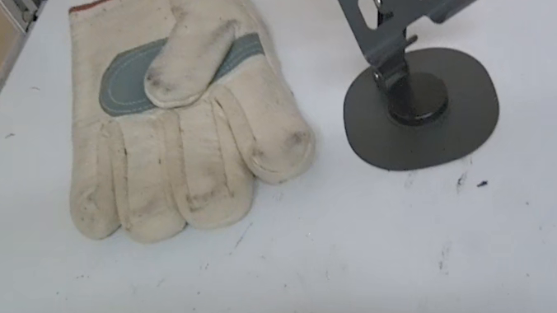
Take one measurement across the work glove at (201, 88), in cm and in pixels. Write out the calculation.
Physical span ≈ 13.2 cm
Edges: (72, 149), (276, 54)
Span in the image = √((276 − 72)² + (149 − 54)²) = 225 px
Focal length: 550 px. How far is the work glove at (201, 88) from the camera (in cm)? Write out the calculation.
Depth = focal length × physical span / span in the image = 550 × 13.2 / 225 = 32.3 cm
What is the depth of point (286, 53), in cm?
35.5
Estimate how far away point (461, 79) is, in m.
0.303
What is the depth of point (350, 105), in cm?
31.1
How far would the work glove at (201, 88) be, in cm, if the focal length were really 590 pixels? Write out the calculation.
Depth = focal length × physical span / span in the image = 590 × 13.2 / 225 = 34.6 cm
